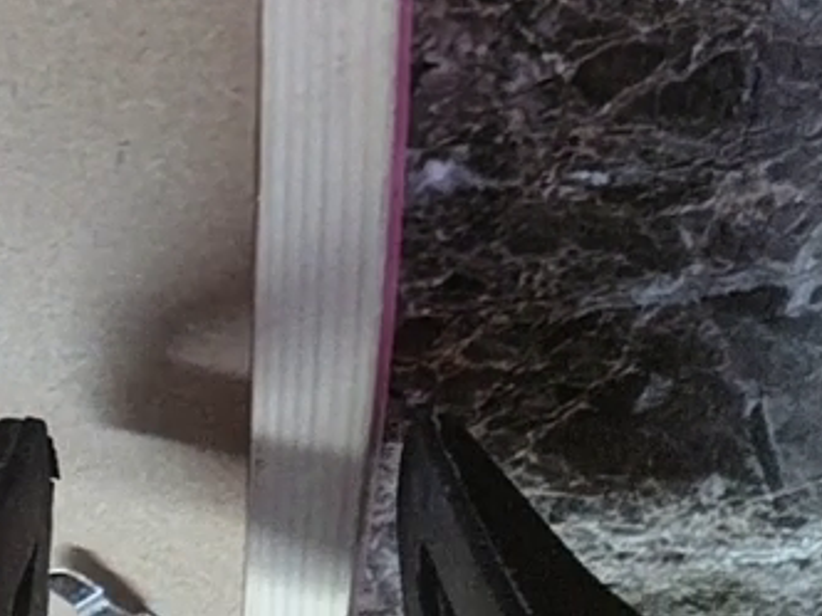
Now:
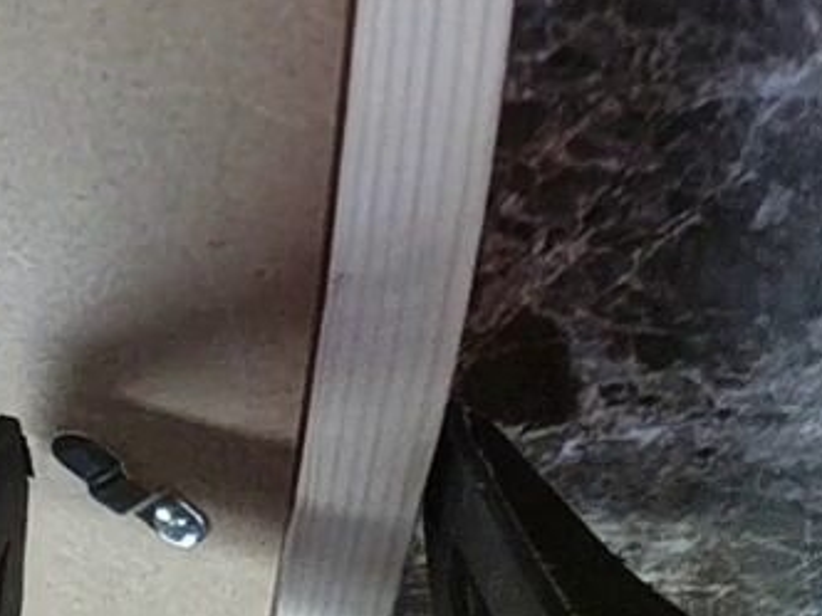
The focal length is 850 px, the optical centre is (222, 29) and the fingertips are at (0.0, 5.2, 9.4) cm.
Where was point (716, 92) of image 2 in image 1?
[596, 304]
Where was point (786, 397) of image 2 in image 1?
[680, 541]
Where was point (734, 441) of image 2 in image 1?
[634, 577]
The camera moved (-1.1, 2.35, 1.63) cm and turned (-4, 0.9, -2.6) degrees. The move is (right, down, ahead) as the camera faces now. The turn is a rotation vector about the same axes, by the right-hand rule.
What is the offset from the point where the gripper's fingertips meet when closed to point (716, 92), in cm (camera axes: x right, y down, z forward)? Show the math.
In image 1: (596, 304)
Lens distortion: too large to triangulate
Depth by eye ≈ 8.6 cm
Right of the camera ≈ 5.6 cm
Down from the camera ≈ 0.7 cm
Offset = (right, down, depth) − fingertips = (5.6, 0.7, 8.6) − (0.0, 5.2, 9.4) = (5.6, -4.5, -0.8) cm
Between the fingers? no
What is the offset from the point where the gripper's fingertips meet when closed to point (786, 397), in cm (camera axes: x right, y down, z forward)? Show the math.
In image 1: (680, 541)
Lens distortion: too large to triangulate
Depth by eye ≈ 8.7 cm
Right of the camera ≈ 7.4 cm
Down from the camera ≈ 4.8 cm
Offset = (right, down, depth) − fingertips = (7.4, 4.8, 8.7) − (0.0, 5.2, 9.4) = (7.4, -0.4, -0.7) cm
Between the fingers? no
